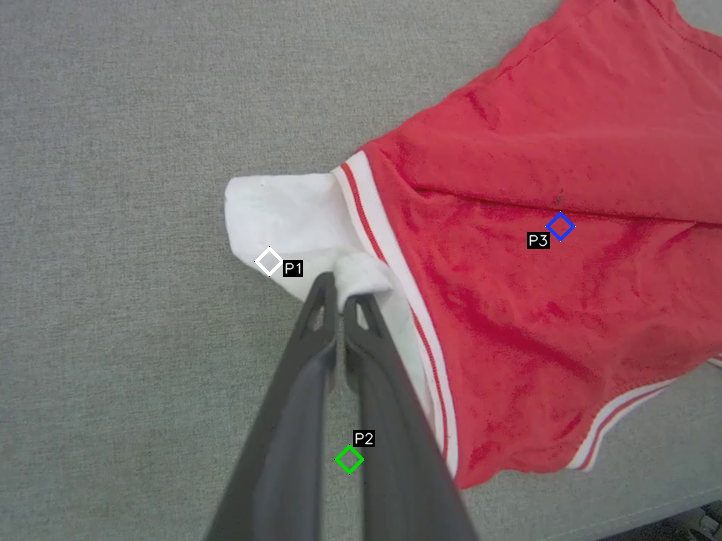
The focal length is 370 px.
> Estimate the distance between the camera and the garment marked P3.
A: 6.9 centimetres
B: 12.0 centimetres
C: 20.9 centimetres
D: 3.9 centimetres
C
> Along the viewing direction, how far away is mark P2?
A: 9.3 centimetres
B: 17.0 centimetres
B
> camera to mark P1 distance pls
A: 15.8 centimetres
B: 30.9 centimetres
A
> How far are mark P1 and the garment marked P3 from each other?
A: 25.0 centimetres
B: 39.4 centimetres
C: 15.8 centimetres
C
